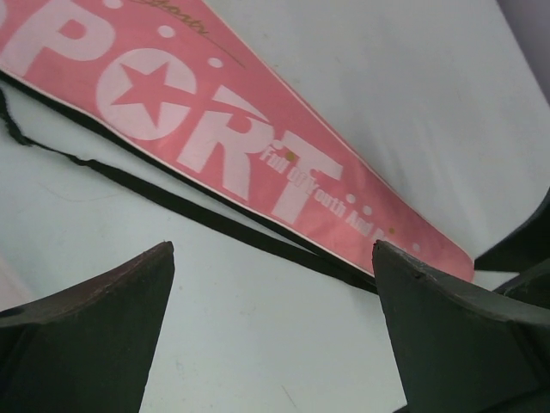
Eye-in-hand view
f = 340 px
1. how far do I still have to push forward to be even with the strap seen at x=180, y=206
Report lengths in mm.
147 millimeters
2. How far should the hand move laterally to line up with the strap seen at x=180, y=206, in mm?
left by 98 millimeters
